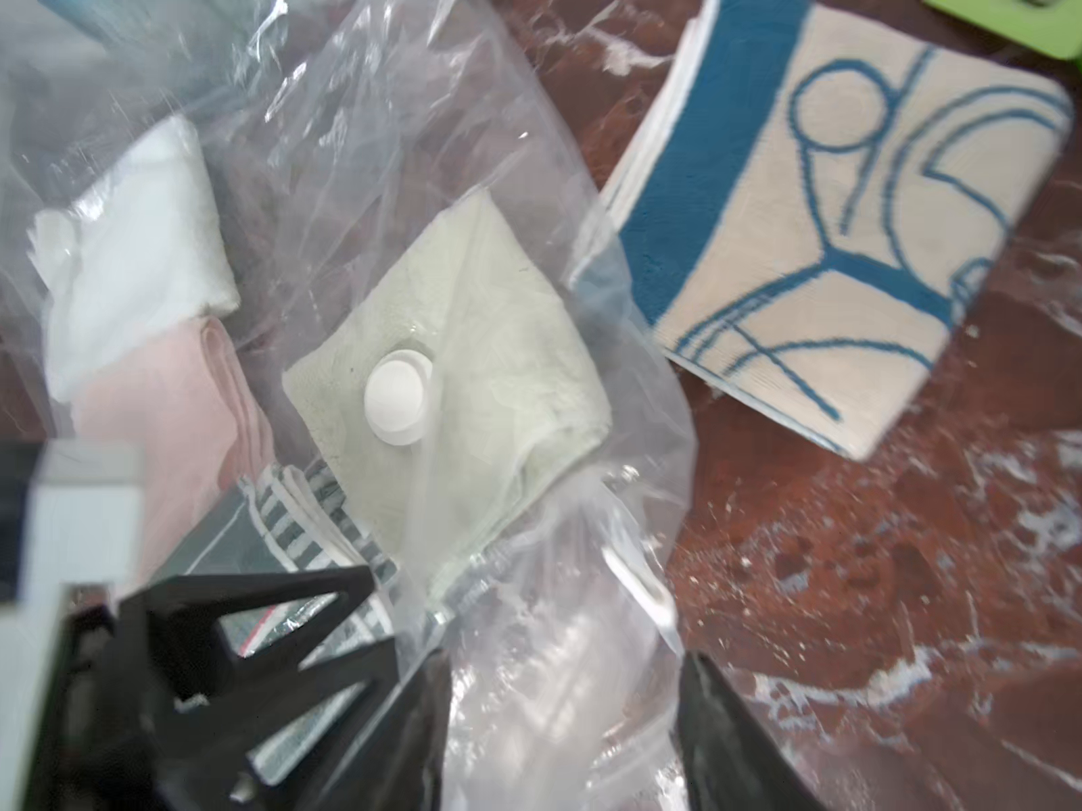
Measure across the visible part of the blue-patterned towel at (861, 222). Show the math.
Actual span ≈ 18.9 cm
Endpoints: (652, 109), (979, 286)
Span in the image = √((979 - 652)² + (286 - 109)²) = 372 px
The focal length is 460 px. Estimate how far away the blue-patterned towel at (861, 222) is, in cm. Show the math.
Depth = focal length × actual span / span in the image = 460 × 18.9 / 372 = 23.4 cm
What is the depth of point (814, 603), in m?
0.243
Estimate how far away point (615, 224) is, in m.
0.271
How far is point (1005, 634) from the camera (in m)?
0.219
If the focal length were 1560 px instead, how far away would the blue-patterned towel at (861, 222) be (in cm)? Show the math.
Depth = focal length × actual span / span in the image = 1560 × 18.9 / 372 = 79.3 cm
